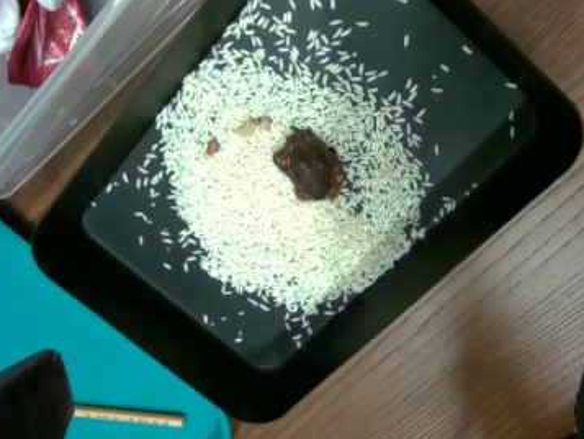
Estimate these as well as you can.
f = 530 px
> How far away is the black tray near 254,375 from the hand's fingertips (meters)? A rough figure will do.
Close to 0.29 meters.
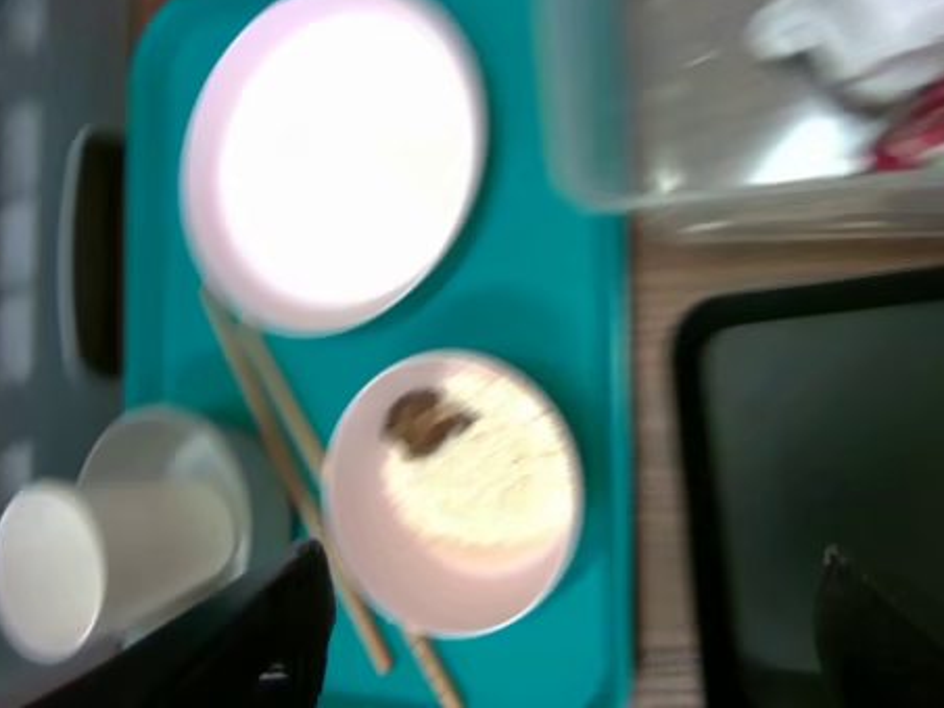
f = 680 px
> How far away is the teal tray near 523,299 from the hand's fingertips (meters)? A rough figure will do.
Close to 0.25 meters.
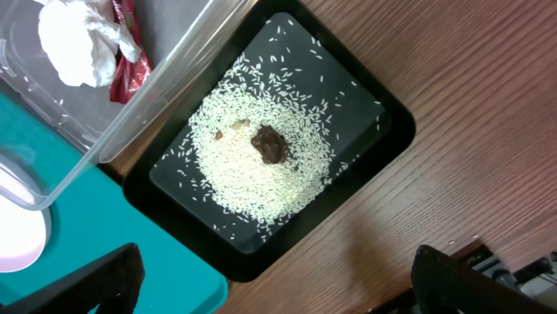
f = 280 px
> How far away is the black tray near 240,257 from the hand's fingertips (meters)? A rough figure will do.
Close to 0.29 meters.
